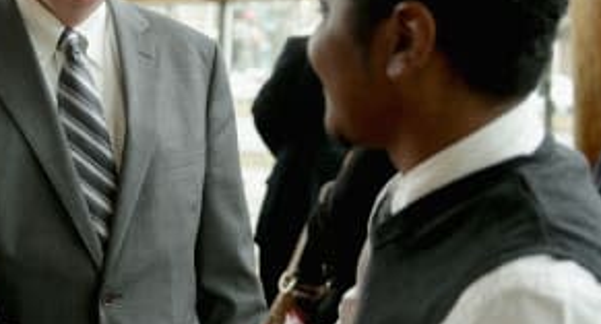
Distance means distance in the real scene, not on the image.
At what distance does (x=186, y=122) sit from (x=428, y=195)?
2.63ft

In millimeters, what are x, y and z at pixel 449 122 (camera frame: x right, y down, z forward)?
(113, -30, 832)

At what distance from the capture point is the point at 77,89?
5.03 ft

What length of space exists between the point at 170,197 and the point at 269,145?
64.9 inches

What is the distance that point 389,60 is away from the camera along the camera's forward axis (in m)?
0.83

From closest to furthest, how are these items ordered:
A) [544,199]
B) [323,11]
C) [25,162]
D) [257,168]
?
[544,199] → [323,11] → [25,162] → [257,168]

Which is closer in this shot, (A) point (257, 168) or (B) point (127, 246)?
(B) point (127, 246)

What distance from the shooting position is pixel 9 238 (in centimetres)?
141

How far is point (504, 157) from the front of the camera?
2.64ft

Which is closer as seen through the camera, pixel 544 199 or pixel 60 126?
pixel 544 199

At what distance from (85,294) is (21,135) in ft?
0.75

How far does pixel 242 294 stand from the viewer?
1649mm

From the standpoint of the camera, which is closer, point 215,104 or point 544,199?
point 544,199

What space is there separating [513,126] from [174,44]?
898 mm

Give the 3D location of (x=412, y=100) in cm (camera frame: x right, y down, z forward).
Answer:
(9, -5, 84)

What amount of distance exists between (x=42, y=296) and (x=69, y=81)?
0.31 m

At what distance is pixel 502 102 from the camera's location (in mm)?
832

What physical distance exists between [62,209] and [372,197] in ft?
1.37

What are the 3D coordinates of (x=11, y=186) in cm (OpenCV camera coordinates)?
(-38, 3, 142)

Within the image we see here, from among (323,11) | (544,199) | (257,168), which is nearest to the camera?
(544,199)

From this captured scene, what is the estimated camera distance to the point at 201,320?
1.65m

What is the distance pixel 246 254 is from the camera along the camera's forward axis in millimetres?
1661

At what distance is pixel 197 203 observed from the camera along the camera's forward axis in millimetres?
1581
